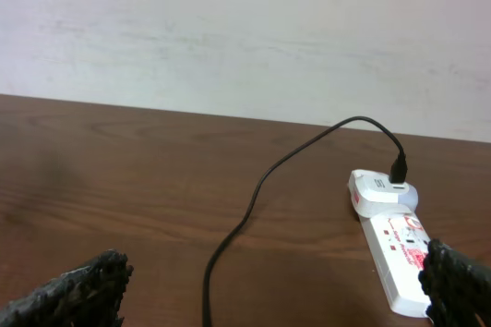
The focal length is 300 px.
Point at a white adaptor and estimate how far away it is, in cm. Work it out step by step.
Pixel: (384, 199)
Edges: (371, 250), (425, 232)
Span in pixels = √((425 − 371)² + (250 − 232)²) = 57 px
Physical span ≈ 6.4 cm
Distance from the camera = focal length × physical span / span in pixels = 300 × 6.4 / 57 = 33.7 cm
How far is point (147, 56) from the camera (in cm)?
56.1
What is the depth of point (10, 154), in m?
0.433
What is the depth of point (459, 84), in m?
0.567
